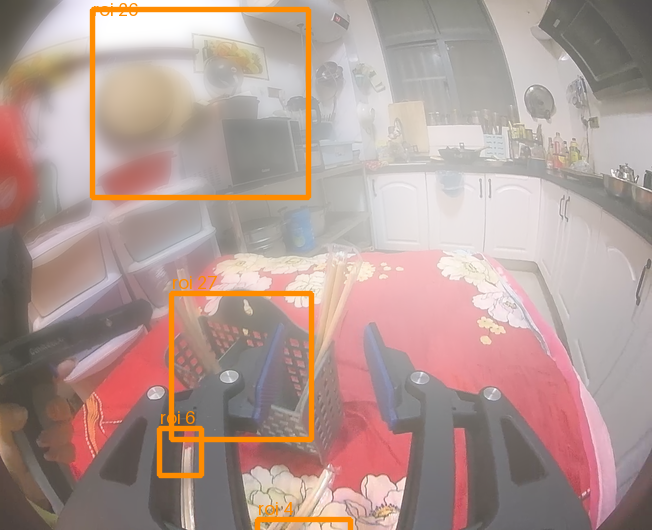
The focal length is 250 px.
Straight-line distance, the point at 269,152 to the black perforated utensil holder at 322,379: 96.7 cm.
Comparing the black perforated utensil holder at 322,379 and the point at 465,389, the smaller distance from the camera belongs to the black perforated utensil holder at 322,379.
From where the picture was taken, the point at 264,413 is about 6.8 cm away.
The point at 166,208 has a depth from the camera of 62.5 cm.
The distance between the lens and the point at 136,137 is 70.4 cm.
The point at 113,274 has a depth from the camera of 52.2 cm.
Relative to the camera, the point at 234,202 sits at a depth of 78.9 cm.
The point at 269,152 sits 93.8 cm from the camera.
